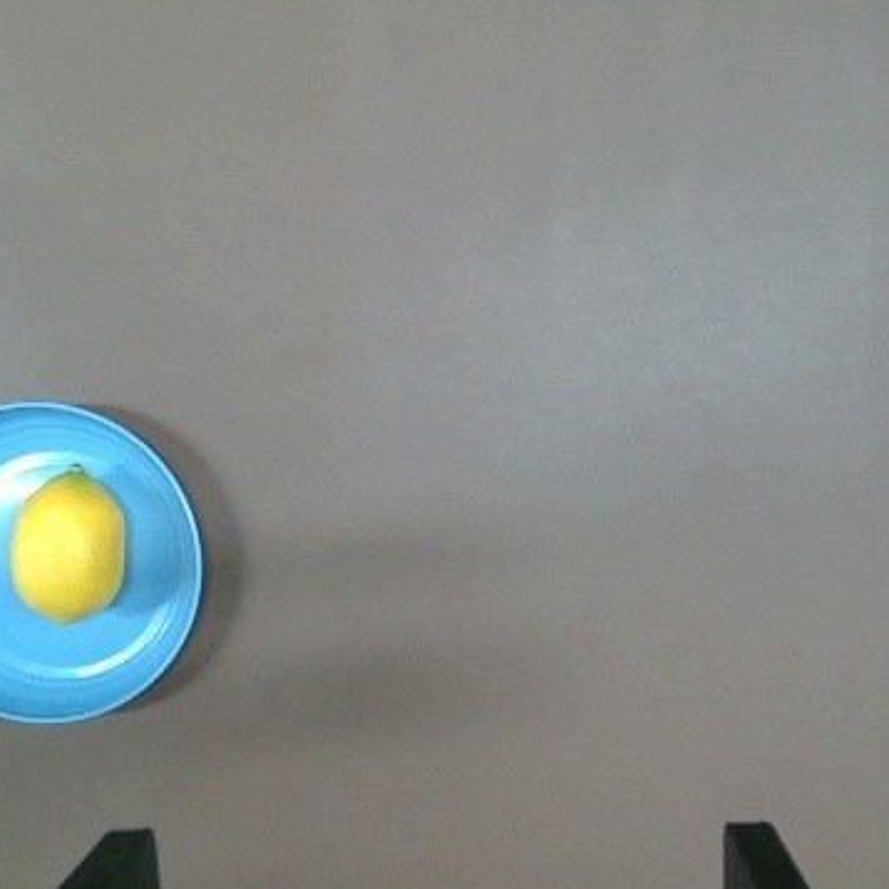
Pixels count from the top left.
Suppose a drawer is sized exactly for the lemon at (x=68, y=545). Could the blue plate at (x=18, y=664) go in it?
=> No
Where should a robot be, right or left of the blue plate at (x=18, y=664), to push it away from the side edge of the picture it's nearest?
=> Left
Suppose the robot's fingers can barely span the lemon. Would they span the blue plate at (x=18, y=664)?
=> No
